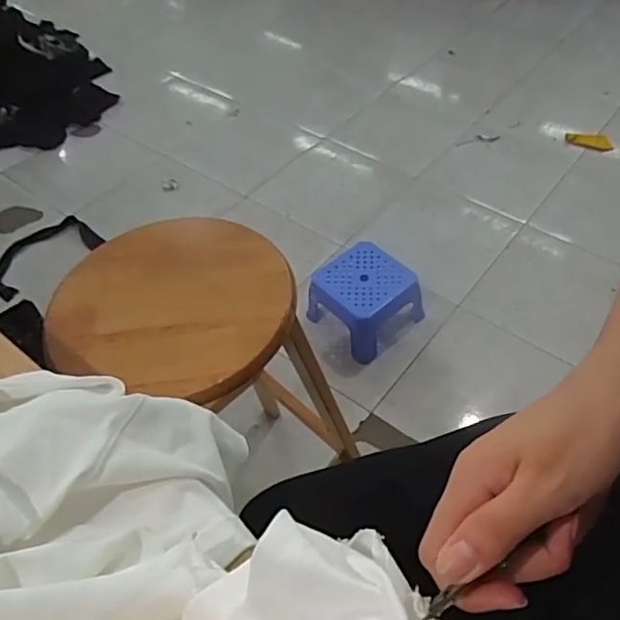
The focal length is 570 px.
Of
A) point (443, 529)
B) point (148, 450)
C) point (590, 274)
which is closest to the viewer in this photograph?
point (443, 529)

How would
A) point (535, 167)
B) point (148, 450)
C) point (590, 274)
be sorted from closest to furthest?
1. point (148, 450)
2. point (590, 274)
3. point (535, 167)

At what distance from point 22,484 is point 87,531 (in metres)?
0.050

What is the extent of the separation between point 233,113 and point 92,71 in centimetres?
64.4

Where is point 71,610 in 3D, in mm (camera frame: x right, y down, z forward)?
(-120, 154, 306)

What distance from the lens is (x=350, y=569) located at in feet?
0.883

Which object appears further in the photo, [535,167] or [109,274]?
[535,167]

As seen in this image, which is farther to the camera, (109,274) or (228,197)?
(228,197)

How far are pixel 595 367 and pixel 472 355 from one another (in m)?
1.166

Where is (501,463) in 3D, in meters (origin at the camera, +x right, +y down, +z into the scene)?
(0.081, 0.064, 0.232)

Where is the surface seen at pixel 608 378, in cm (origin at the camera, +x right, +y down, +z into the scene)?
(13.6, 3.2, 24.6)

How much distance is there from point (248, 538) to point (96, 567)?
9.6 cm

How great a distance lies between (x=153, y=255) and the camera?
29.10 inches

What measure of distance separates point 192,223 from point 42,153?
1671 millimetres

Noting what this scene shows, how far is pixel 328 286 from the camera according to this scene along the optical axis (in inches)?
55.59

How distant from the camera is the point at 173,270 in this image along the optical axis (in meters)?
0.719

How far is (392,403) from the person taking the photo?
4.379 ft

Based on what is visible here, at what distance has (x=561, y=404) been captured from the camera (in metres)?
0.245

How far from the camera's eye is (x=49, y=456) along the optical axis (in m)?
0.396

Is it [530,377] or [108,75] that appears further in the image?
[108,75]

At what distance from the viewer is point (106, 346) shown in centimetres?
64.0

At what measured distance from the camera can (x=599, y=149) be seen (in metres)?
1.904

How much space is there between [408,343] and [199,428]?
1.018 meters
